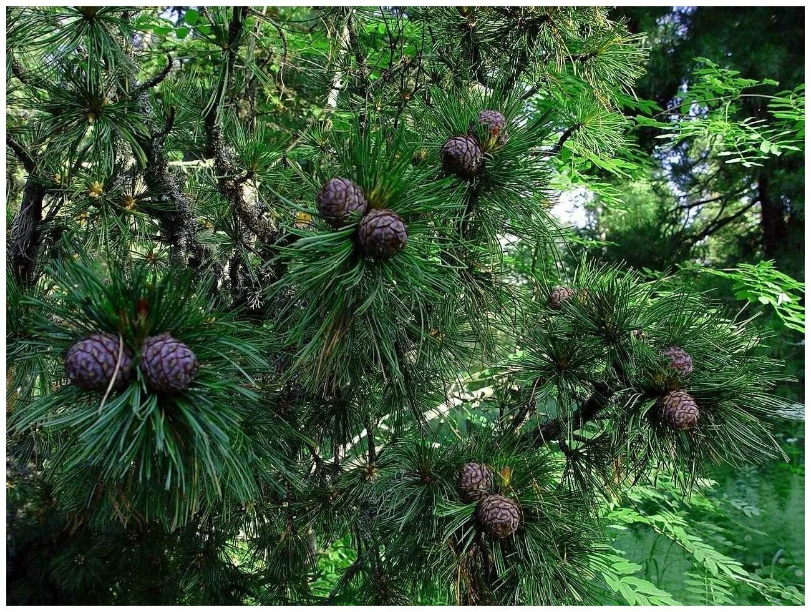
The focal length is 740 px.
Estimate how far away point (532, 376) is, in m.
0.970
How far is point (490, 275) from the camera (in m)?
0.980
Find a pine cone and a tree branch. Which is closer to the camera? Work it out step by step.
Pine cone: pixel (97, 363), depth ≈ 68.3 cm
Tree branch: pixel (576, 416), depth ≈ 103.7 cm
Compare the depths: 68.3 < 103.7
Answer: pine cone
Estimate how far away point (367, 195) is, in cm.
76.7
